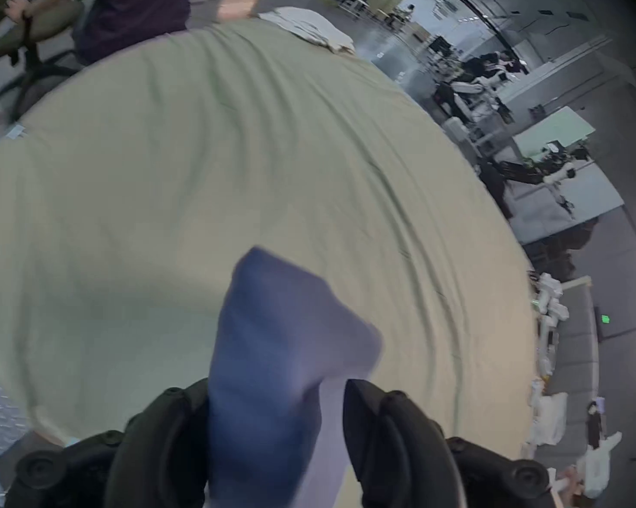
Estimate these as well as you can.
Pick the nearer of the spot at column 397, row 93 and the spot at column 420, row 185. the spot at column 420, row 185
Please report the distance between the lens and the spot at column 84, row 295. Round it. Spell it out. fifteen centimetres
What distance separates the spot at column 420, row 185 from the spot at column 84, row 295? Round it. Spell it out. sixty-three centimetres
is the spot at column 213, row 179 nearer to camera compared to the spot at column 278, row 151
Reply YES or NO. YES
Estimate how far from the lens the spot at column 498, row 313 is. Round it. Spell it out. sixty-one centimetres
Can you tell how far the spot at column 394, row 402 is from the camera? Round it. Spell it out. eight centimetres
